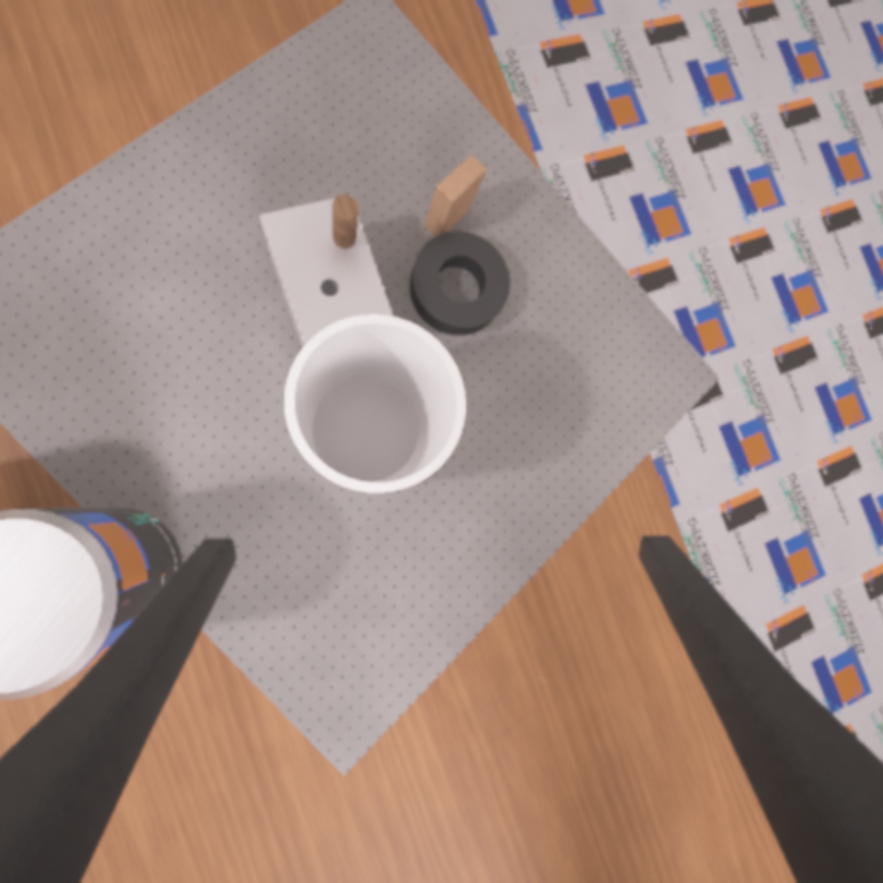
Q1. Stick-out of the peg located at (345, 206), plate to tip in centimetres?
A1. Approximately 3 cm.

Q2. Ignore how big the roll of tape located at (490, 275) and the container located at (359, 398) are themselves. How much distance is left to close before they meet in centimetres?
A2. Approximately 4 cm.

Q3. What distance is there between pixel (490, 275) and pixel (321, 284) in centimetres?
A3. Approximately 11 cm.

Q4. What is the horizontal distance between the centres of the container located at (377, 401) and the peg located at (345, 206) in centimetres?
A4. Approximately 11 cm.

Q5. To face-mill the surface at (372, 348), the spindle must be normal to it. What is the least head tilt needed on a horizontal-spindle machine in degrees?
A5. Approximately 2 deg.

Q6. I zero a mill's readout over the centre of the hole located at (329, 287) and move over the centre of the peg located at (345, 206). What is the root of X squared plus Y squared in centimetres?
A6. Approximately 3 cm.

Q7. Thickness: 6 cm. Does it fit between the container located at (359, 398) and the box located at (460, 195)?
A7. Yes.

